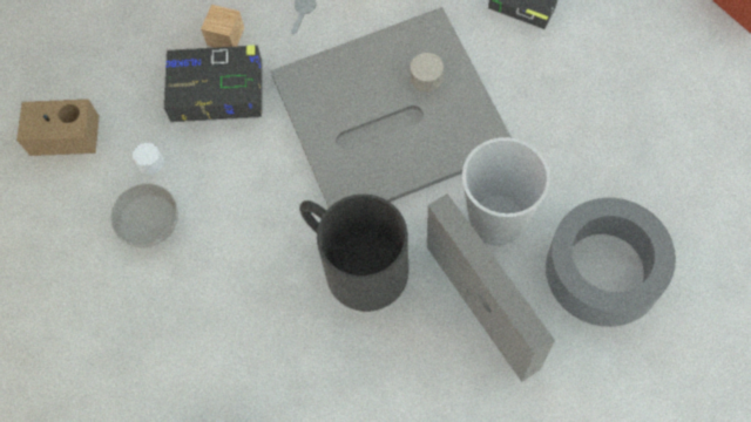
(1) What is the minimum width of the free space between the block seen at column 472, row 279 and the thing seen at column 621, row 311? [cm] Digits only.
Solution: 5.3
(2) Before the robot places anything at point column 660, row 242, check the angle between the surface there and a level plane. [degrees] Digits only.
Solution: 1
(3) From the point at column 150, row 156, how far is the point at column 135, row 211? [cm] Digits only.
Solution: 5.8
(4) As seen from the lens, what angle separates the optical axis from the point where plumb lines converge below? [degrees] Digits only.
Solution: 23
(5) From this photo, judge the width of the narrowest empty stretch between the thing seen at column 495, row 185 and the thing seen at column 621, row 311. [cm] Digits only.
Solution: 2.5
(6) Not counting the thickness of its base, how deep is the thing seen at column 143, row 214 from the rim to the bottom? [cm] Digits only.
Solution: 1.6
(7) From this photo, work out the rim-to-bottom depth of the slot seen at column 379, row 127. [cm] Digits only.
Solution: 0.7
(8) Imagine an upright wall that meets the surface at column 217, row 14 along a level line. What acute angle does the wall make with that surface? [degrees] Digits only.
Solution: 90
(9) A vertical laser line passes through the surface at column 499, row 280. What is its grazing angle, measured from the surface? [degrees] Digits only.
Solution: 90
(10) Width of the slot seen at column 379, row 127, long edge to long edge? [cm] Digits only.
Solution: 2.2
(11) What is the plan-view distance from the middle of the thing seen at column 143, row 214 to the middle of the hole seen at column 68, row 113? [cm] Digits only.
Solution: 13.4
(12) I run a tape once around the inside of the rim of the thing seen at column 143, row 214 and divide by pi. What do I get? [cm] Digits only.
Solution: 6.6
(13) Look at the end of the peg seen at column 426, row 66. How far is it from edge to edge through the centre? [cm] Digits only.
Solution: 3.4
